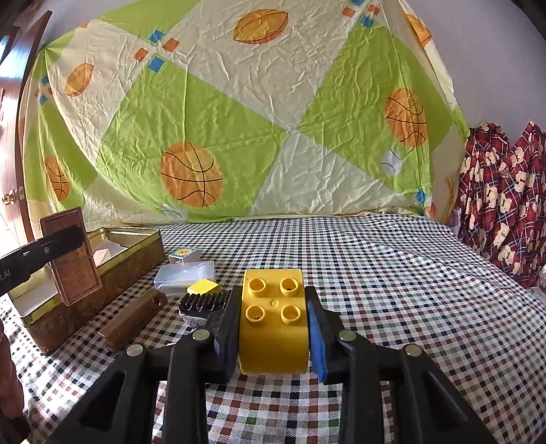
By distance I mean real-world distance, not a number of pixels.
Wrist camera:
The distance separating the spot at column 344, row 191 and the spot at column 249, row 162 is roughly 23.0 cm.
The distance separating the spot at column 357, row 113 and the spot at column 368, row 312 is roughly 44.2 cm.
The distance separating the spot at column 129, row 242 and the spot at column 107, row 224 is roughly 25.4 cm.
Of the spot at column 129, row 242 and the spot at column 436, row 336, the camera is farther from the spot at column 129, row 242.
